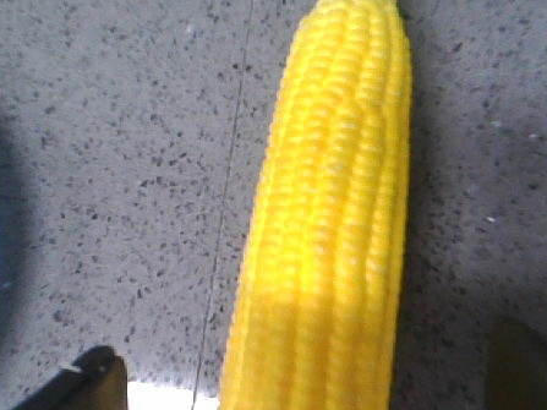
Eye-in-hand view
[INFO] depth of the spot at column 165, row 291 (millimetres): 221
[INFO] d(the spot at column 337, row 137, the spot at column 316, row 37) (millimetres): 35
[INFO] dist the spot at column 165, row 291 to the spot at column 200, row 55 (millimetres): 91
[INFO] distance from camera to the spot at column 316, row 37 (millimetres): 187
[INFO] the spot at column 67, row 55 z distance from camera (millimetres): 248
